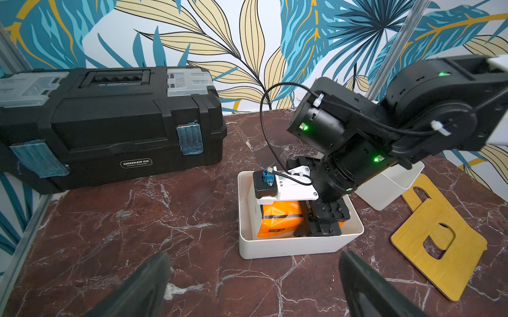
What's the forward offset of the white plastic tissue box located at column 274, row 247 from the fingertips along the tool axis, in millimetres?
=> About 143 millimetres
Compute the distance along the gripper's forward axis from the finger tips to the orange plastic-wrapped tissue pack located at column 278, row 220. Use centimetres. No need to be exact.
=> About 14 centimetres
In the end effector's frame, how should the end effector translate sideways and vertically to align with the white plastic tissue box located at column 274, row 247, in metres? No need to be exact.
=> Right: 0.04 metres, down: 0.18 metres
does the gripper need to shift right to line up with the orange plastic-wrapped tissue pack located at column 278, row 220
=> Yes
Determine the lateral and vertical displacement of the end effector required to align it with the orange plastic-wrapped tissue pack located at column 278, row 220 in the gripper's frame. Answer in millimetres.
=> Right: 39 millimetres, down: 120 millimetres
